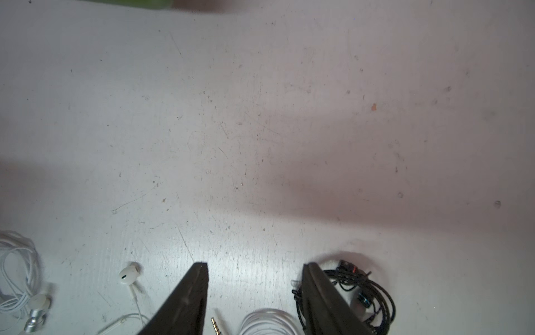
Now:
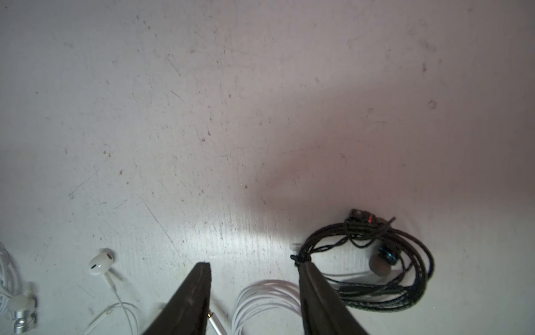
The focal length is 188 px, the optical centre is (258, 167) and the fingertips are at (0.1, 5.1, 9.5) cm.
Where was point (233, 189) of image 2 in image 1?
[253, 229]
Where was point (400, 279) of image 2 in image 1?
[371, 319]
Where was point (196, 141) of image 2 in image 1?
[231, 187]
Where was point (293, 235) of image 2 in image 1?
[295, 273]
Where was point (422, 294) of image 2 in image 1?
[386, 333]
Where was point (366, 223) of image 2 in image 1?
[351, 273]
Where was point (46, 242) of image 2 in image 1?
[78, 248]
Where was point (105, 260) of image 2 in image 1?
[133, 273]
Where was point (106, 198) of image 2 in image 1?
[145, 219]
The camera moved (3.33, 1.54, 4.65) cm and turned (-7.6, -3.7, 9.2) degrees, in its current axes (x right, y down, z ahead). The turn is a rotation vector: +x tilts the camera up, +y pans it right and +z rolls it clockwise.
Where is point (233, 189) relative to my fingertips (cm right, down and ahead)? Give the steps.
Same point in image 1: (253, 229)
Lens distortion: small
With the camera's turn undone = (253, 229) rotated by (7.6, 3.7, -9.2) degrees = (273, 202)
Disparity in x = 273 - 233 = 40 px
Pixels from centre = 273 - 258 = 15 px
Depth = (focal length × move right - pixels from centre × move ahead) / disparity = (188 × 3.33 - 15 × 4.65) / 40 = (626.04 - 69.75) / 40 = 556.29 / 40 = 13.9 cm
Right of the camera = (x - centre x) × depth / focal length = (233 - 258) × 13.9 / 188 = -1.8 cm
Down from the camera = (y - centre y) × depth / focal length = (189 - 167) × 13.9 / 188 = 1.6 cm
From the fingertips = (right, down, depth) - fingertips = (-1.8, 1.6, 13.9) - (0.1, 5.1, 9.5) = (-1.9, -3.5, 4.4) cm
Would closing now pinch that exact spot? no
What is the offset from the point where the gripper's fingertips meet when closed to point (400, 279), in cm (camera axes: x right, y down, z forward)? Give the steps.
Same point in image 1: (371, 319)
Lens distortion: small, but non-square pixels can throw off triangulation
Depth by eye ≈ 12.1 cm
Right of the camera ≈ 9.2 cm
Down from the camera ≈ 6.7 cm
From the fingertips = (right, down, depth) - fingertips = (9.2, 6.7, 12.1) - (0.1, 5.1, 9.5) = (9.1, 1.6, 2.6) cm
Would closing now pinch that exact spot? no
